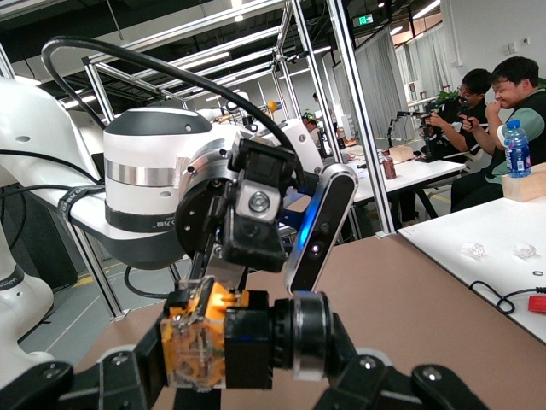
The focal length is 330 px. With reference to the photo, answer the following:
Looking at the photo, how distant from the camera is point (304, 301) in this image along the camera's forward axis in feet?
0.449

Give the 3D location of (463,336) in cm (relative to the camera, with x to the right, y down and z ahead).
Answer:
(40.9, 28.1, 71.0)

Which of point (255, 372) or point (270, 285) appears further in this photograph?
point (270, 285)

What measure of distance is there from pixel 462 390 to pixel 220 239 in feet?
0.489

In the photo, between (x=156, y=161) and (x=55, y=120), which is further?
(x=55, y=120)

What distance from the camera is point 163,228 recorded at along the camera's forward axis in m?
0.303

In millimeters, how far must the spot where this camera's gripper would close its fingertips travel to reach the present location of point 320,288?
960

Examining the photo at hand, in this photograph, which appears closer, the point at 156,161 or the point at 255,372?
the point at 255,372

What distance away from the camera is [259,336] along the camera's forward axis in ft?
0.405

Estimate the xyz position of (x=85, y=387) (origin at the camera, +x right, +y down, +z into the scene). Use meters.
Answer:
(-0.061, 0.058, 0.105)

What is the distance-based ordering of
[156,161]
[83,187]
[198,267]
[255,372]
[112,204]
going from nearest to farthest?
1. [255,372]
2. [198,267]
3. [156,161]
4. [112,204]
5. [83,187]

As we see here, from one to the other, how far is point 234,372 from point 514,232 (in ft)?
4.019

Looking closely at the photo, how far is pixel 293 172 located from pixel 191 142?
0.109 m

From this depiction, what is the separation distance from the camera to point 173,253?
32.2cm

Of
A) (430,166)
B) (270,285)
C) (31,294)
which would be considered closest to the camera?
(31,294)

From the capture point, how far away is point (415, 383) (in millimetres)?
101

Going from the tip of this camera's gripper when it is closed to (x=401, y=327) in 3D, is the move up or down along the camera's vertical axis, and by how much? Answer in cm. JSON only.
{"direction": "down", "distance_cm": 23.4}

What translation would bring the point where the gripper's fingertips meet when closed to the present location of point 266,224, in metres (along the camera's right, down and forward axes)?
(0.006, -0.050, 0.012)

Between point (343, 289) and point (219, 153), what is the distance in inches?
34.98

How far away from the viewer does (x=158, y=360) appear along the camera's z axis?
0.127 m

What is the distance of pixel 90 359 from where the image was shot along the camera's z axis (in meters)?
1.082

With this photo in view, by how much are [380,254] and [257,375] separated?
113.3 centimetres

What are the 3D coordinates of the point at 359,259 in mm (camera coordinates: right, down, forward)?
(307, 192, 1202)

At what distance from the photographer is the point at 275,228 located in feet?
0.575

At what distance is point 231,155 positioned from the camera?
224mm

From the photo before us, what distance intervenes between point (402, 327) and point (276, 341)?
774 mm

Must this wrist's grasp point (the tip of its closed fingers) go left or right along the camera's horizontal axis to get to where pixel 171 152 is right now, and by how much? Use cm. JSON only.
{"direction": "left", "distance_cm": 7.7}
